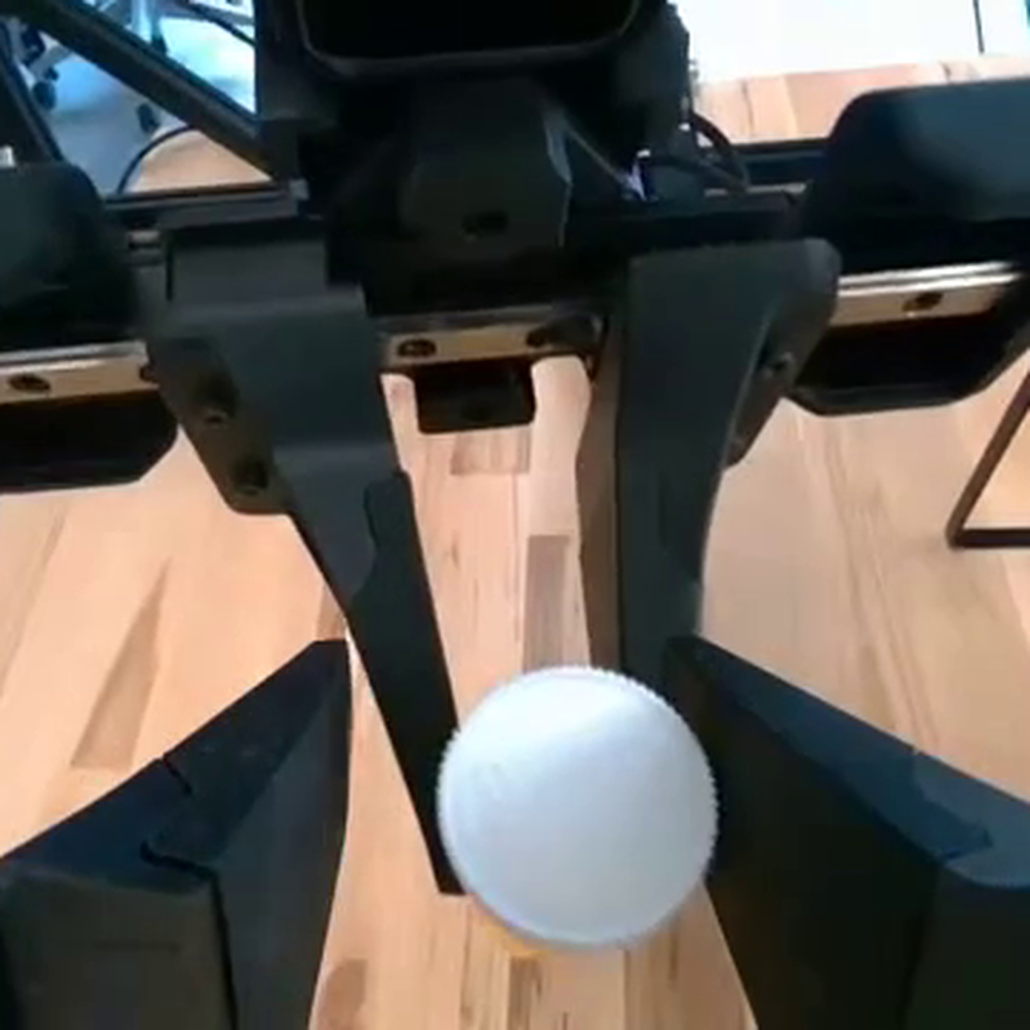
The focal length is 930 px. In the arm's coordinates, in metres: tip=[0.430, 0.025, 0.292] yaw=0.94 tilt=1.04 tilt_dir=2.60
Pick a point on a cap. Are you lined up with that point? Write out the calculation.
Cap: pixel (579, 808)
Where the gripper would land if lowered straight down: below the picture
Gap right in the picture ≈ 0.005 m
Gap up in the picture ≈ -0.021 m (as if seen from straight overhead; perspective puts the point's pixel above the landing spot)
Picture right, in the arm's axes = (cos(yaw), sin(yaw)) = (cos(0.94), sin(0.94)) = (0.590, 0.808)
Picture up, in the arm's axes = (-sin(yaw), cos(yaw)) = (-0.808, 0.590)
Move = gap right * picture right + gap up * picture up = 0.005 * (0.590, 0.808) + (-0.021) * (-0.808, 0.590) = (0.020, -0.008) m
New position = tip + move = (0.430, 0.025) + (0.020, -0.008) = (0.450, 0.017) m
Distance to move = sqrt(0.020^2 + (-0.008)^2) = 0.022 m
Lined up (within 0.02 m)? 0.022 >= 0.02, so no
